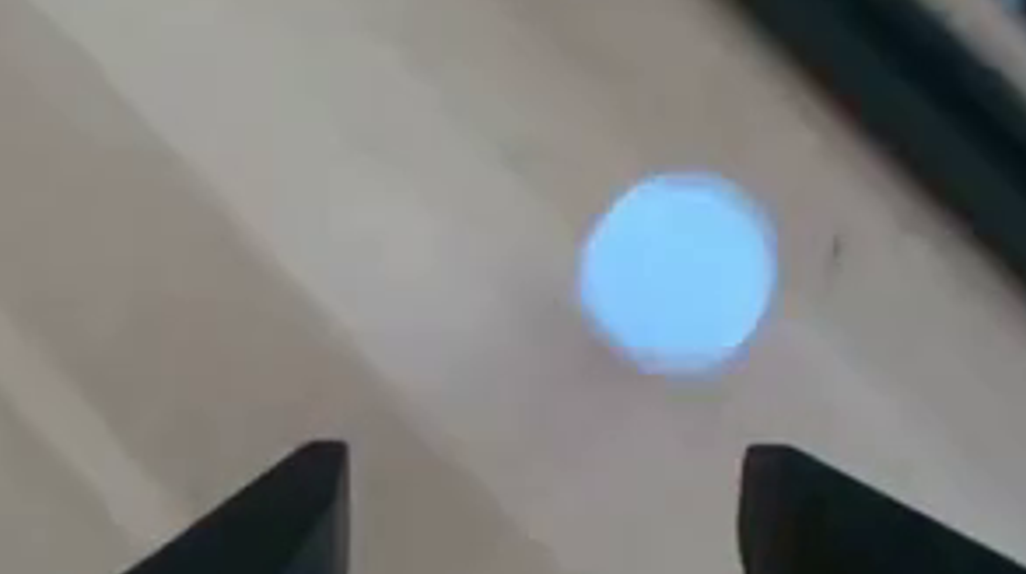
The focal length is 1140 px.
The distance from the camera to the small white-capped pinkish bottle at (x=677, y=271) is 16.3 cm.
From the image, the width of the small white-capped pinkish bottle at (x=677, y=271) is estimated at 2.8 cm.
